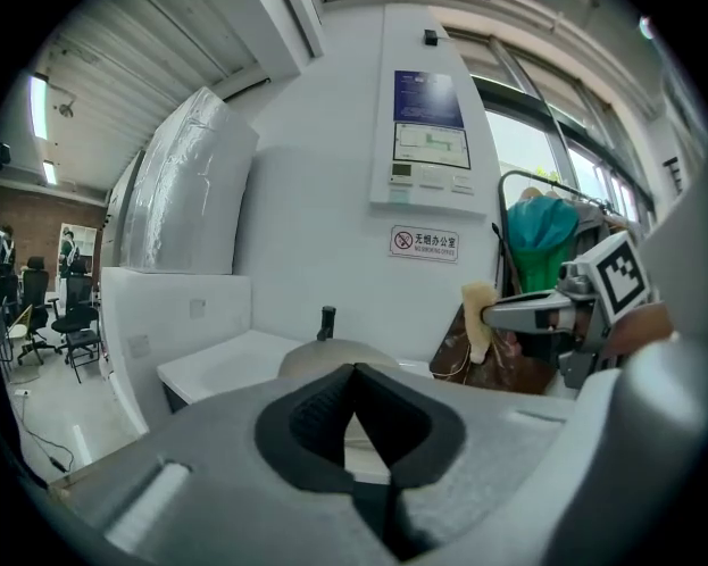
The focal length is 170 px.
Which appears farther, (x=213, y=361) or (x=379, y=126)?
(x=379, y=126)

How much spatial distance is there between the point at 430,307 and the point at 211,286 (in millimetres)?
768

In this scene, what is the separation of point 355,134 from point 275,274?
706mm

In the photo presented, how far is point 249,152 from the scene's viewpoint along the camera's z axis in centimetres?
59.8

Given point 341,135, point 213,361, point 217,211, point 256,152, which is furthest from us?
point 256,152

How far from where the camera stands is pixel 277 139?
0.691m

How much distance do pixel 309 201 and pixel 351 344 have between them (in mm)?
571

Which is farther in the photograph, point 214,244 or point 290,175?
point 290,175

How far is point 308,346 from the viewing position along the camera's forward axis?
1.463 ft

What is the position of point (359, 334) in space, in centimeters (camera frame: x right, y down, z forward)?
(2.1, 19.0, 61.6)

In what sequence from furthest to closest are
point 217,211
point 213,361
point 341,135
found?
point 341,135 > point 217,211 > point 213,361

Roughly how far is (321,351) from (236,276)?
0.460 metres

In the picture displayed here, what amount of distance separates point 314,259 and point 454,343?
0.583 metres

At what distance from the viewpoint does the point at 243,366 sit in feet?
1.368

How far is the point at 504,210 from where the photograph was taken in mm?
475

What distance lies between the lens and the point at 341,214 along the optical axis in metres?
0.632

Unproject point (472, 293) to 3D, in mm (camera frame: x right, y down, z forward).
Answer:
(144, 13, 186)

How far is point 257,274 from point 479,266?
2.898 ft

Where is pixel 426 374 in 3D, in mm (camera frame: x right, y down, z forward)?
(229, 289, 481)

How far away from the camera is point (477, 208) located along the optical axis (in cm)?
50.1

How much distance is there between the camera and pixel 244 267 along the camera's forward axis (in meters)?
0.701

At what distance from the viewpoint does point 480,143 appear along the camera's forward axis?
1.609ft

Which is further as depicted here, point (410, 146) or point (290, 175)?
point (290, 175)
